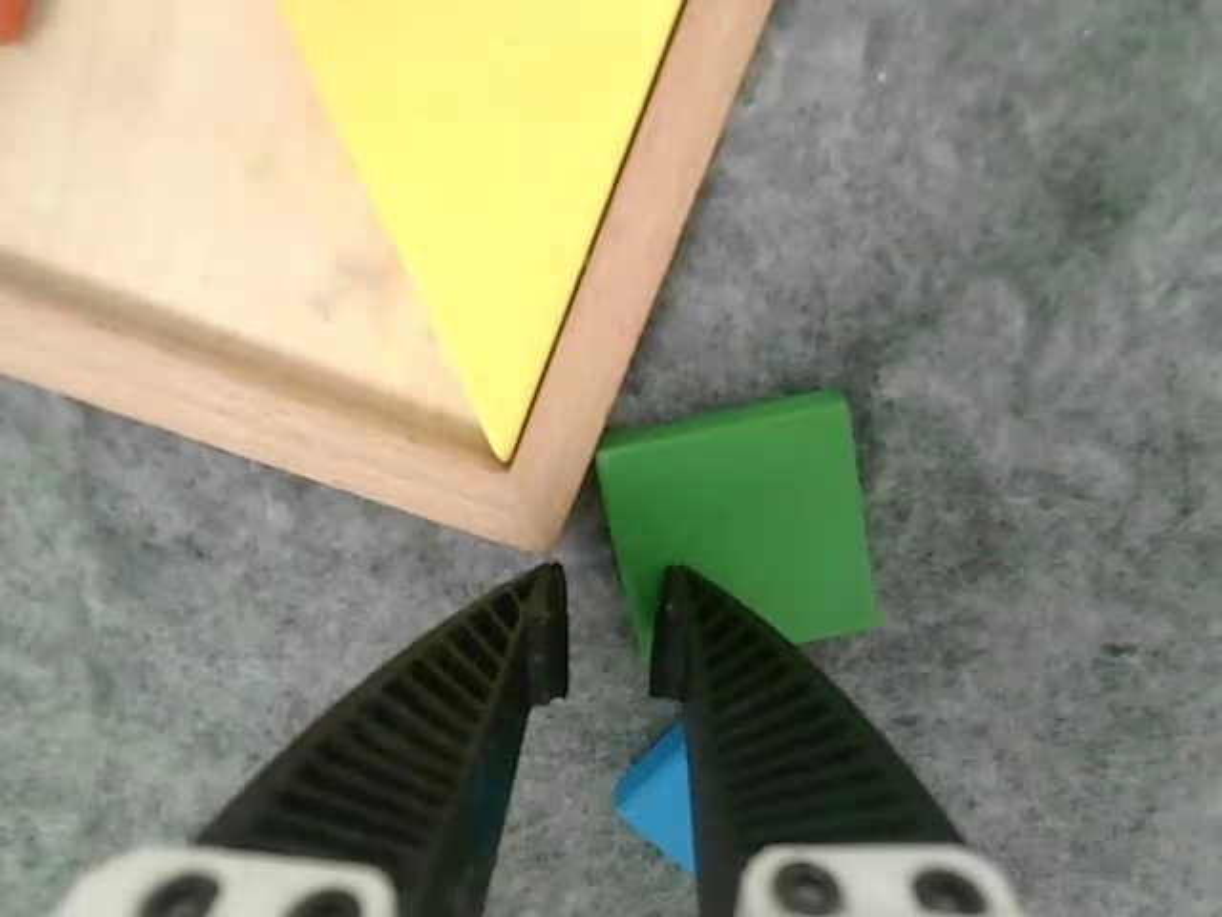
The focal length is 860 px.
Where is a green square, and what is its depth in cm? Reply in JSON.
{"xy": [736, 518], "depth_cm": 12.2}
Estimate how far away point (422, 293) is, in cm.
11.3
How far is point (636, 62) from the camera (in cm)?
10.8
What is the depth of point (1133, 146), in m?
0.122
